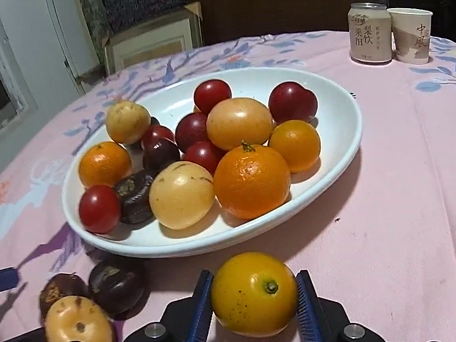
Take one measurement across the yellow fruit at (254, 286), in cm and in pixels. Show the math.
Physical size: about 3.3 cm
Edges: (254, 252), (254, 336)
Apparent size = 336 - 252 = 84 px
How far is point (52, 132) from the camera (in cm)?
41.1
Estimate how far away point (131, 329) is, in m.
0.141
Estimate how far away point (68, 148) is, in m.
0.346
